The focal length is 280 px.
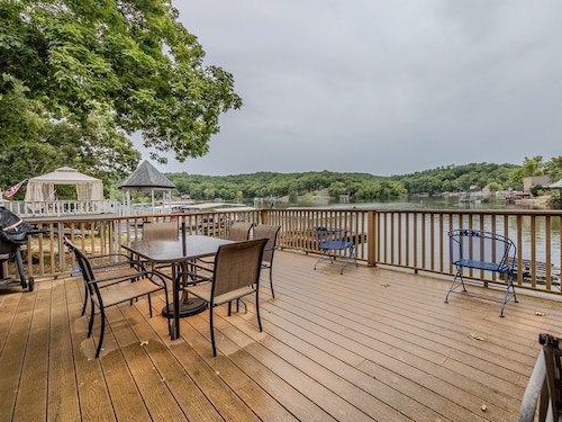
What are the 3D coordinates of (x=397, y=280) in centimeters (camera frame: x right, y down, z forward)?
(169, 100, 384)

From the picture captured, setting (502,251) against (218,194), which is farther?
(218,194)

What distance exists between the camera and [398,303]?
3058mm

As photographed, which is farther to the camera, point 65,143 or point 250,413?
point 65,143

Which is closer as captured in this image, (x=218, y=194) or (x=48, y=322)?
(x=48, y=322)

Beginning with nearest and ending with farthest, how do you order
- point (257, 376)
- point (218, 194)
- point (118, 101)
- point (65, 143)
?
point (257, 376), point (118, 101), point (65, 143), point (218, 194)

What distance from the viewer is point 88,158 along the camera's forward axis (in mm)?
15670

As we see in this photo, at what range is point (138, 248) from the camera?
3113 millimetres

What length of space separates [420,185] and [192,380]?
94.1 feet

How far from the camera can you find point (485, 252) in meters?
3.09

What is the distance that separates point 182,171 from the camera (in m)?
29.7

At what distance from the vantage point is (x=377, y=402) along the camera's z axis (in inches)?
64.0

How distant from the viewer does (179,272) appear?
2.82 m

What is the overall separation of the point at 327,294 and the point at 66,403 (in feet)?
8.23

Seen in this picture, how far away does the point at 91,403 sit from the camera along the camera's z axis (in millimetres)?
1830

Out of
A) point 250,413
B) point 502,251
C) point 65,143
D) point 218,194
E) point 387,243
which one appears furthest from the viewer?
point 218,194

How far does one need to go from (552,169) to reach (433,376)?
49372 mm

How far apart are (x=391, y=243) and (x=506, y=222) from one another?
165cm

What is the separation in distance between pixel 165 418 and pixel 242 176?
31231mm

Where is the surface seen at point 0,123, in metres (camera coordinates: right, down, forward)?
(-5.48, -1.75, 6.03)

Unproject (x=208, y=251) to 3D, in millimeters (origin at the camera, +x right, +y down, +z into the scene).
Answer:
(-692, 395, 2830)

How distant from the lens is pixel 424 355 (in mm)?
2049

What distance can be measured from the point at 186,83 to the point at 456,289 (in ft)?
22.7
